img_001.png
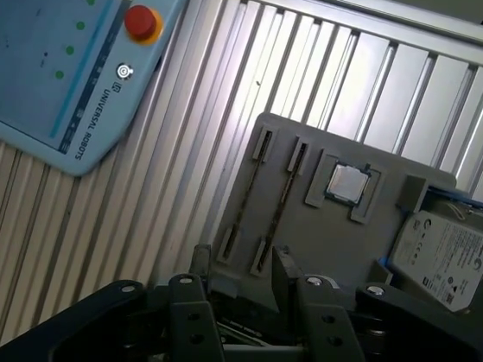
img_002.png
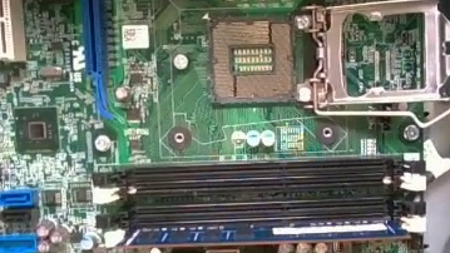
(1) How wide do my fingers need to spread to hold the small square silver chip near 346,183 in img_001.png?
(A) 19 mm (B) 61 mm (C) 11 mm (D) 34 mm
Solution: D
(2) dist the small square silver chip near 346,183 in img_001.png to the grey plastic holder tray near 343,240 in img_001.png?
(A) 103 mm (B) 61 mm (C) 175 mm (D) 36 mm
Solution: B
